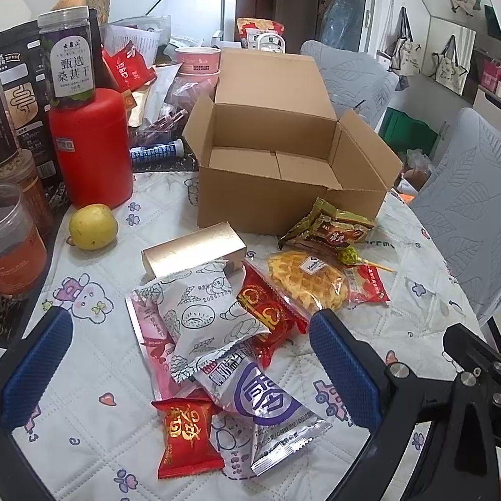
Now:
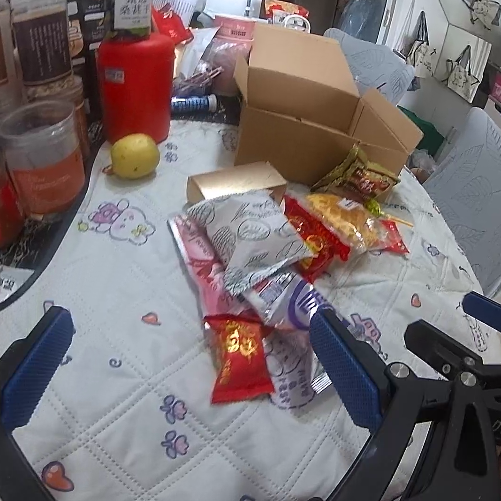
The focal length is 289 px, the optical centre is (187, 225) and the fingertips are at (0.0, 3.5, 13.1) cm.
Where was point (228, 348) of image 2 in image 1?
[171, 433]
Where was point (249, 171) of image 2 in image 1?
[204, 238]
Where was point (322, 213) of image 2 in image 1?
[280, 282]
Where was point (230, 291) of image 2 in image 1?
[174, 378]
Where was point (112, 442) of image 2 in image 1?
out of view
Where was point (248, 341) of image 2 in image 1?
[191, 427]
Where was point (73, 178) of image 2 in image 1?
[32, 261]
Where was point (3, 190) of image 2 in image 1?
out of view
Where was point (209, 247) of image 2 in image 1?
[163, 326]
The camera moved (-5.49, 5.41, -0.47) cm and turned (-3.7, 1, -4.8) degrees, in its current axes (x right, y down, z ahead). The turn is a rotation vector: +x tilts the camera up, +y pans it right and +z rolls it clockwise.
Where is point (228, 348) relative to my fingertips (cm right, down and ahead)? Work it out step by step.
Match in image 1: (171, 433)
Lens distortion: too large to triangulate
Estimated depth ≈ 18.3 cm
Right of the camera ≈ 2.8 cm
Down from the camera ≈ 8.4 cm
From the fingertips = (right, down, depth) − fingertips = (2.8, 8.4, 18.3) − (0.0, 3.5, 13.1) = (2.8, 4.9, 5.2) cm
Would the fingertips close on that exact spot? no
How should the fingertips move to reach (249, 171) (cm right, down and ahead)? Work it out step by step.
Match in image 1: (204, 238)
Lens distortion: small
Corrected for the turn = (204, 238) rotated by (3.7, -1, 4.8) degrees = (199, 221)
Shift in x = 199 − 249 = -50 px
Pixels from centre = 199 − 187 = 12 px
Depth = (focal length × move right − pixels from centre × move ahead) / shift = (289 × (-5.49) − 12 × (-0.47)) / (-50) = (-1586.61 − (-5.64)) / (-50) = -1580.97 / (-50) = 31.6 cm
Right of the camera ≈ 7.0 cm
Down from the camera ≈ -6.0 cm
From the fingertips = (right, down, depth) − fingertips = (7.0, -6.0, 31.6) − (0.0, 3.5, 13.1) = (7.0, -9.5, 18.5) cm
Would the fingertips close on that exact spot? no
